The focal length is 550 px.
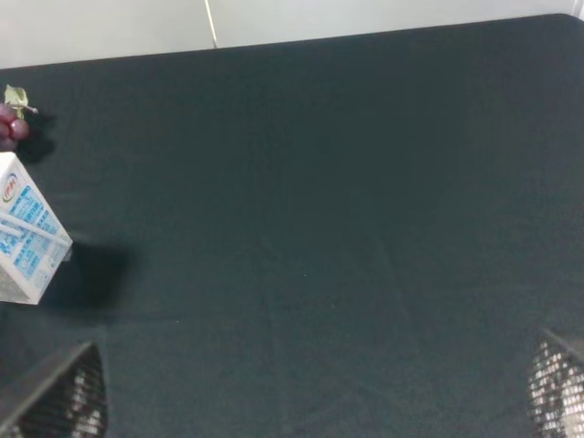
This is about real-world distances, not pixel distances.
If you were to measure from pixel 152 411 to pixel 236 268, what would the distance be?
0.121m

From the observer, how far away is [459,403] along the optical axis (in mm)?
348

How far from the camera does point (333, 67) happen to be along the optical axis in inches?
23.68

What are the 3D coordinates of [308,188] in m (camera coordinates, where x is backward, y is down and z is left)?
(-0.483, -0.030, -0.017)

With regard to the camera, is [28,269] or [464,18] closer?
[28,269]

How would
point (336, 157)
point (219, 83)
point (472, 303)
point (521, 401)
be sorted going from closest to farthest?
point (521, 401) → point (472, 303) → point (336, 157) → point (219, 83)

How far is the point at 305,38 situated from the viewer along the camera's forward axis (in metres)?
0.634

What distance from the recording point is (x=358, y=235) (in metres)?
0.443

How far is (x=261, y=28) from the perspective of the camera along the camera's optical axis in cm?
62.0

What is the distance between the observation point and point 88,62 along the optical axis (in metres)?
0.645

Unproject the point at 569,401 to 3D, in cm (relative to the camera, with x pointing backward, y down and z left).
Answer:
(-10.3, 3.3, -5.2)

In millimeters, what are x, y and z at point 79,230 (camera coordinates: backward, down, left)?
(-472, 7, 179)

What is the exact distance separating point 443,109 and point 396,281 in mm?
211

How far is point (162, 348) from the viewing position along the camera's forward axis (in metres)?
0.391

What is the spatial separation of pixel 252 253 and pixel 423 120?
0.717 feet

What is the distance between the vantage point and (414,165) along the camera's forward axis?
490mm

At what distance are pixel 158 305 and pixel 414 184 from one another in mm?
235

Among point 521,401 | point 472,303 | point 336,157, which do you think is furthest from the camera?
point 336,157

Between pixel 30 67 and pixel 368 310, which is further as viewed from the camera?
pixel 30 67

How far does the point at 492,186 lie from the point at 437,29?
252 millimetres

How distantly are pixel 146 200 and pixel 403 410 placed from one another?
28.1cm

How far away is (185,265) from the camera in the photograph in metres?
0.438

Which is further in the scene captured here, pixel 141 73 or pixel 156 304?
pixel 141 73
